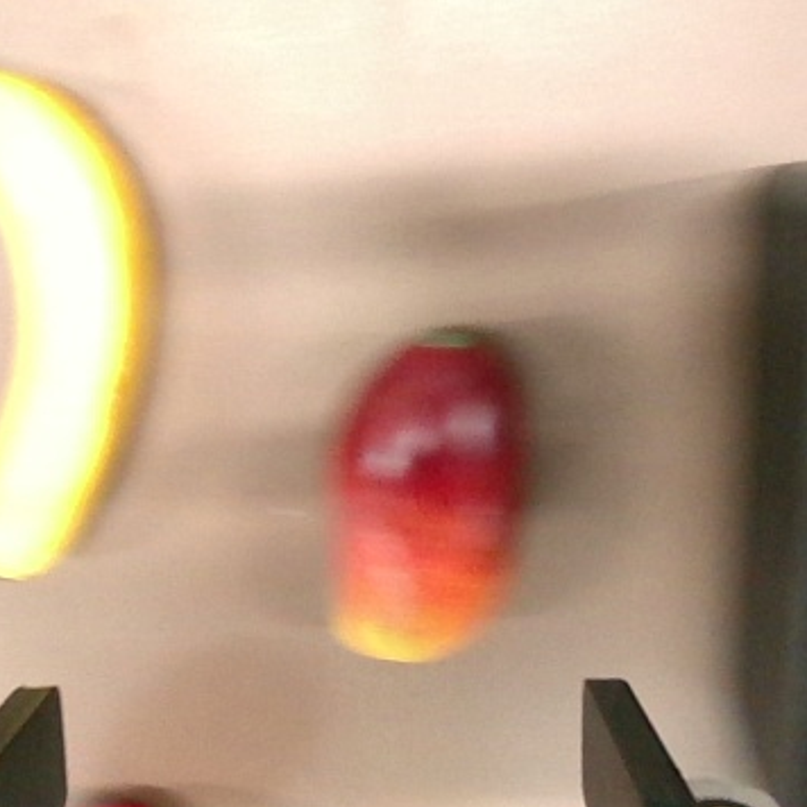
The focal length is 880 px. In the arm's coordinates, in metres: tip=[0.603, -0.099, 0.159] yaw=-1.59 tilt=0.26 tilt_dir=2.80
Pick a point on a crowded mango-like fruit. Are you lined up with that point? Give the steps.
Crowded mango-like fruit: pixel (427, 493)
Spot straight below the gripper: (379, 453)
Error right in the image ≈ 0.015 m
Error up in the image ≈ -0.012 m
Image right, in the arm's axes = (cos(yaw), sin(yaw)) = (cos(-1.59), sin(-1.59)) = (-0.019, -1.000)
Image up, in the arm's axes = (-sin(yaw), cos(yaw)) = (1.000, -0.019)
Move = error right × image right + error up × image up = 0.015 × (-0.019, -1.000) + (-0.012) × (1.000, -0.019) = (-0.012, -0.015) m
Target = tip + move = (0.603, -0.099) + (-0.012, -0.015) = (0.591, -0.114) m
Length of the move = √((-0.012)² + (-0.015)²) = 0.019 m
Lined up (within 0.02 m)? 0.019 < 0.02, so yes
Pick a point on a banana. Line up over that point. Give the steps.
Banana: pixel (62, 302)
Spot straight below the gripper: (379, 453)
Error right in the image ≈ -0.105 m
Error up in the image ≈ 0.042 m
Image right, in the arm's axes = (cos(yaw), sin(yaw)) = (cos(-1.59), sin(-1.59)) = (-0.019, -1.000)
Image up, in the arm's axes = (-sin(yaw), cos(yaw)) = (1.000, -0.019)
Move = error right × image right + error up × image up = -0.105 × (-0.019, -1.000) + 0.042 × (1.000, -0.019) = (0.044, 0.104) m
Target = tip + move = (0.603, -0.099) + (0.044, 0.104) = (0.647, 0.005) m
Length of the move = √(0.044² + 0.104²) = 0.113 m
Lined up before the move (within 0.02 m)? 0.113 ≥ 0.02, so no
